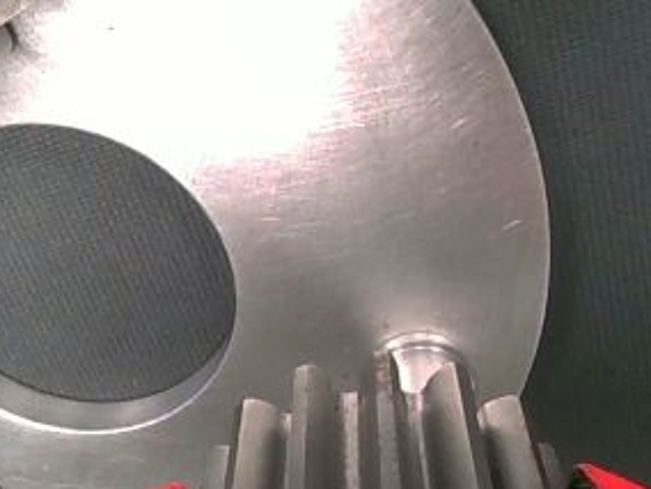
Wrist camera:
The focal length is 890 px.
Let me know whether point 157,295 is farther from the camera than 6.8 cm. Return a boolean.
True
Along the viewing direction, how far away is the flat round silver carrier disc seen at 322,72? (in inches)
4.3 in.
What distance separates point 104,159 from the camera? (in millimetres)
121 mm.
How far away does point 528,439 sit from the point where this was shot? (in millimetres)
91 mm.
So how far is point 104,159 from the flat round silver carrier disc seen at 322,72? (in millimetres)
33 mm.
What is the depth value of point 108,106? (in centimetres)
11.2 cm.
